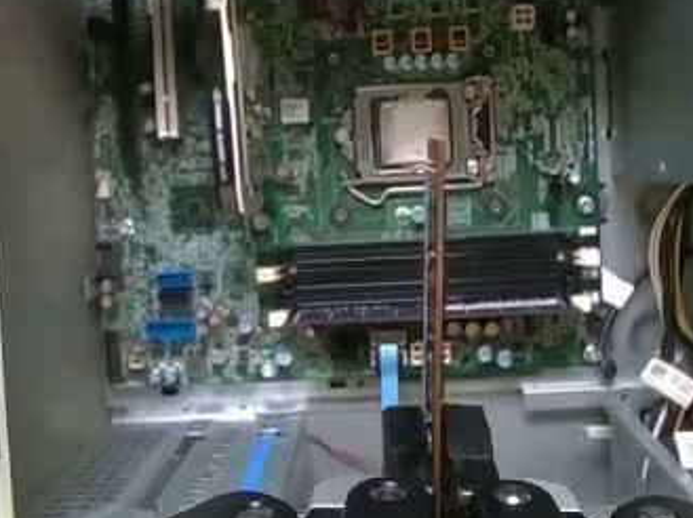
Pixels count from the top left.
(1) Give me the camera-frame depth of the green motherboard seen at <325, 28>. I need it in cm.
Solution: Looks like 39.5 cm.
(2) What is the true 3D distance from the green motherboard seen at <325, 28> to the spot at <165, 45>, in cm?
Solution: roughly 7.6 cm
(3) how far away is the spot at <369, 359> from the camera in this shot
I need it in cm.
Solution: It's roughly 41.4 cm from the lens.
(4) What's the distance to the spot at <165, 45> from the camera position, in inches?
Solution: Estimated at 15.2 in.
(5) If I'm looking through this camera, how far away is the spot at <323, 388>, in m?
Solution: 0.426 m or so.
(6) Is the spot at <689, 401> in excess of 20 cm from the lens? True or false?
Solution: True
